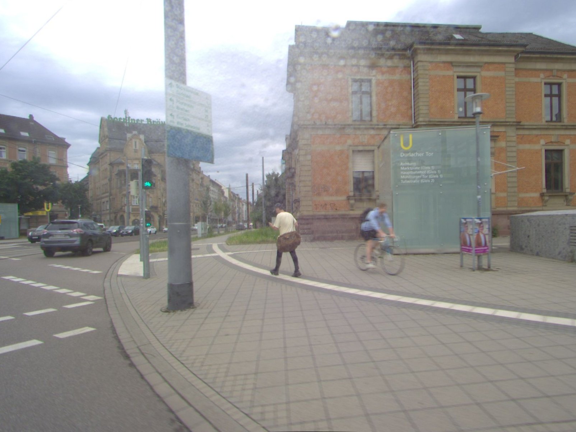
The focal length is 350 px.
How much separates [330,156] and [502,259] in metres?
12.3

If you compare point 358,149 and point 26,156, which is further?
point 26,156

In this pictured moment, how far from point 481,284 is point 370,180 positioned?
765 inches

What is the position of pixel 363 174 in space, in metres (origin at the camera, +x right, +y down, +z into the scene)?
(4.58, -2.42, 21.12)

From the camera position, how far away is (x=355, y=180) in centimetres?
2563

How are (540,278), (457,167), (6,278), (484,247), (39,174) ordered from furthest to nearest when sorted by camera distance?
(39,174), (457,167), (6,278), (484,247), (540,278)

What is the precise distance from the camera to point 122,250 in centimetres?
1991

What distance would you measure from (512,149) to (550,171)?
19.1ft

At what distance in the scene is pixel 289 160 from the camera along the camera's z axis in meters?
50.3

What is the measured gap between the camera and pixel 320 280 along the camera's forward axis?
7890 mm

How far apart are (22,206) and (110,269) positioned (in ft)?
177

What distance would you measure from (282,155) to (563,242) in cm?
4612

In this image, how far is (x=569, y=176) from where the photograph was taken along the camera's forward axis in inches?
836

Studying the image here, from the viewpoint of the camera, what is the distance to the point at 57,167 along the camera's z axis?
214ft

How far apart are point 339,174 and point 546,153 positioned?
13.7m

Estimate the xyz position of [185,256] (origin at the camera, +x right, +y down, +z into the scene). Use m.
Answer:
(-1.77, 0.67, 6.23)

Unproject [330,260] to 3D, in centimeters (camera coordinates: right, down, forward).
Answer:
(137, 138, 1116)

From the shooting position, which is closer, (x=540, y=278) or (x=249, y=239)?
(x=540, y=278)

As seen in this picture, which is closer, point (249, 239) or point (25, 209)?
point (249, 239)

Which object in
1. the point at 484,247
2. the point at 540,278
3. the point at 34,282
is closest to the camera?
the point at 540,278

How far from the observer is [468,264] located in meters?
9.39

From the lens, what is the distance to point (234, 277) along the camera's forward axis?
30.1ft

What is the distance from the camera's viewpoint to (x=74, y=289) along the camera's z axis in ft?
28.2
